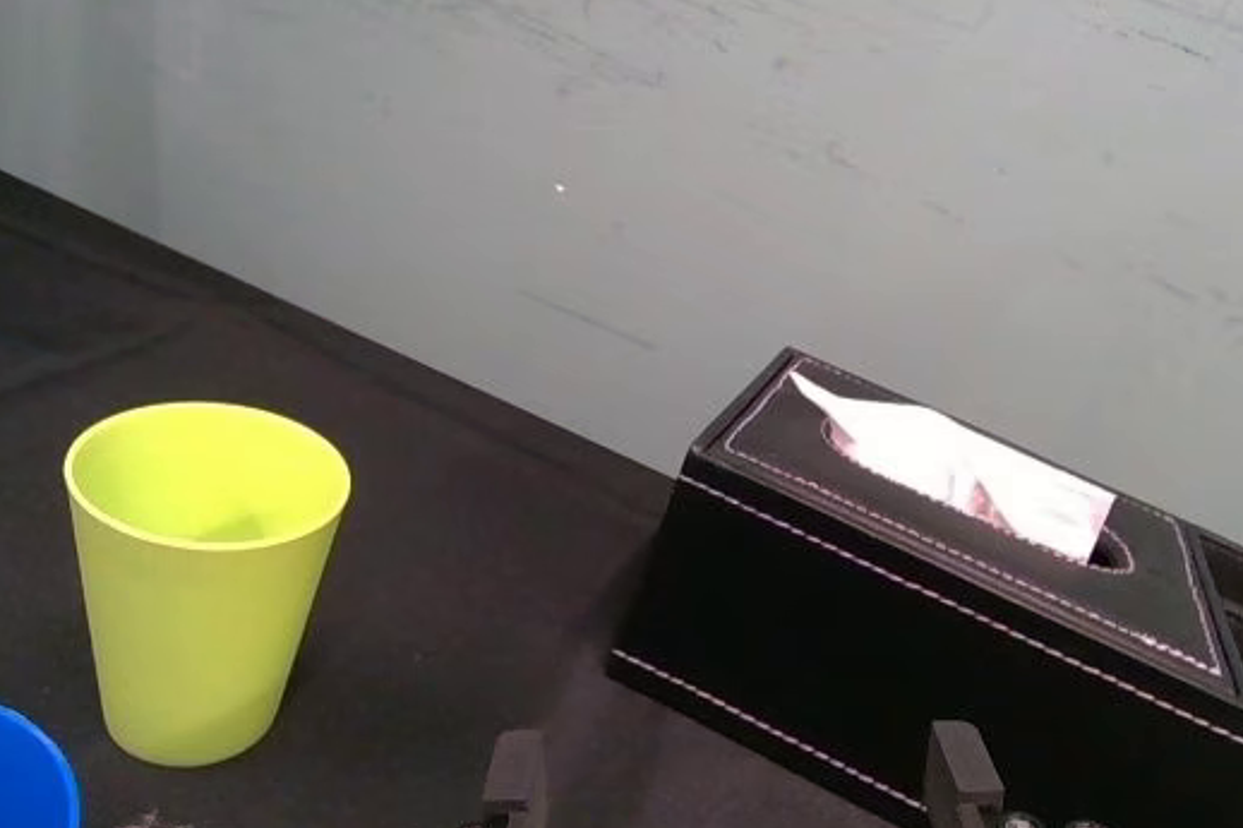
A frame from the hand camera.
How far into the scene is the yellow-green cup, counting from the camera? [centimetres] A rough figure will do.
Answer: 21cm.
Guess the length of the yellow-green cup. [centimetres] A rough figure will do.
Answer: 10cm.
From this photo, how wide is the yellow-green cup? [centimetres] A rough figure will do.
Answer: 6cm.
